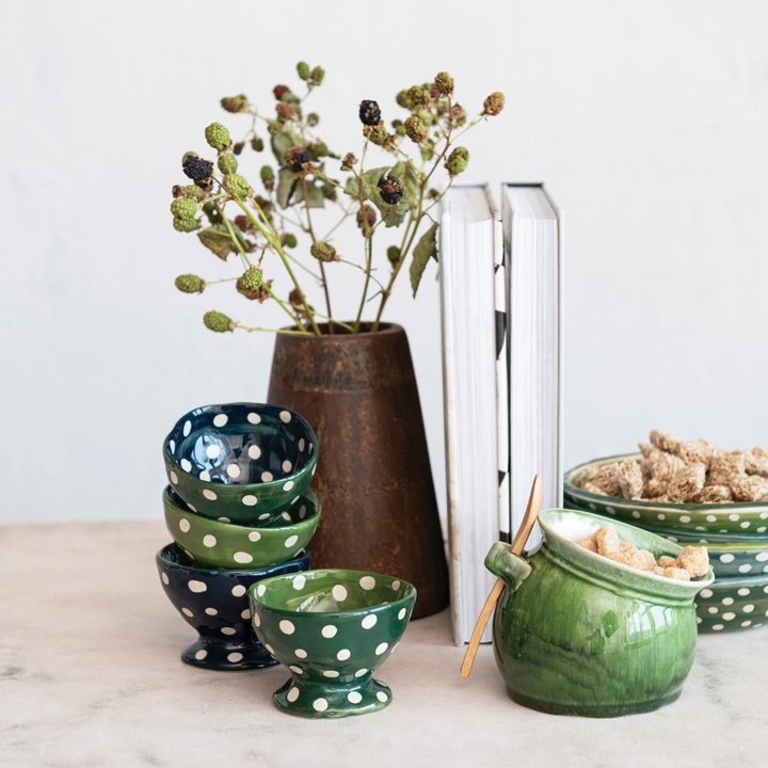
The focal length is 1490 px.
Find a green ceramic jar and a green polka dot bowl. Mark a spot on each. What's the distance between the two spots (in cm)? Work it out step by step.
Green ceramic jar: at (592, 623), depth ≈ 75.6 cm
Green polka dot bowl: at (332, 638), depth ≈ 75.2 cm
Offset across the image ≈ 13.2 cm
Depth offset = 75.6 - 75.2 = 0.4 cm
Straight-line distance = sqrt(offset across the image^2 + depth offset^2) = sqrt(13.2^2 + 0.4^2) = 13.2 cm
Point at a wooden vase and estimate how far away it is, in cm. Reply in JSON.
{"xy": [366, 454], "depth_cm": 91.2}
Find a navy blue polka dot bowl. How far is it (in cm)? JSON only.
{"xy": [219, 609], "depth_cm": 82.5}
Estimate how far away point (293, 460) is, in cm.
87.2
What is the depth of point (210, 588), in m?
0.817
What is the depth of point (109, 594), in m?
0.980
